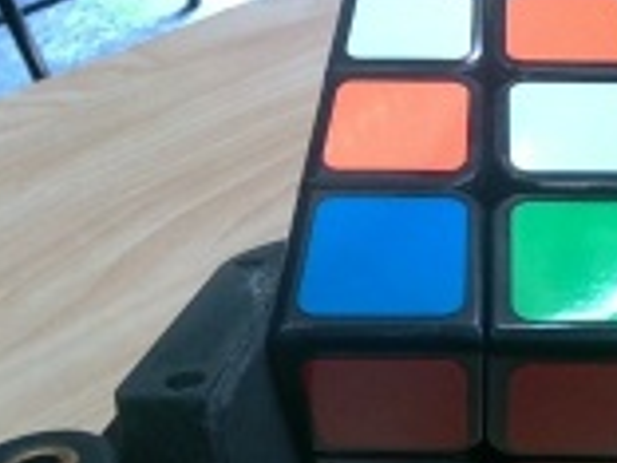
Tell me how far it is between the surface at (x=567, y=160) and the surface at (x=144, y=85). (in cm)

36 cm

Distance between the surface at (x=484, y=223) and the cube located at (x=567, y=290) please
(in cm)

1 cm

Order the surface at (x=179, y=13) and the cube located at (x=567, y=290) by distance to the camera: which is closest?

the cube located at (x=567, y=290)

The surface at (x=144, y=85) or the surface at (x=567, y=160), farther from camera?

the surface at (x=144, y=85)

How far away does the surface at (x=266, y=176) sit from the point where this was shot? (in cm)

36 cm

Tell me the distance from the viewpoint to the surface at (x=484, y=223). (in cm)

7 cm

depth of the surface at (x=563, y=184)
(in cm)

7 cm

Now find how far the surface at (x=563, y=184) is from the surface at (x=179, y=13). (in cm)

162 cm

